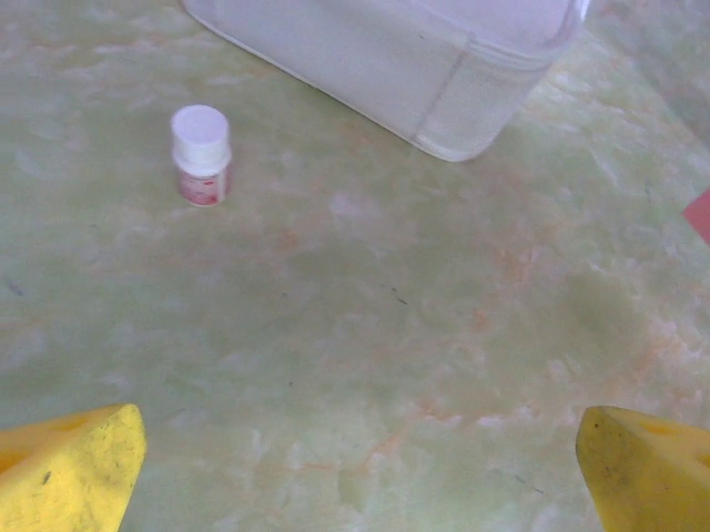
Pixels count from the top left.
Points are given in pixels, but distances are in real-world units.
### Find the distance between point (353, 391) and point (6, 334).
0.16 m

### which of point (353, 391) and point (462, 314) does the camera see from farther away
point (462, 314)

### Measure how far point (462, 314) and point (164, 21) are from each other.
0.28 m

### How far does point (33, 325) lie from the point of view of this shot?
0.20 m

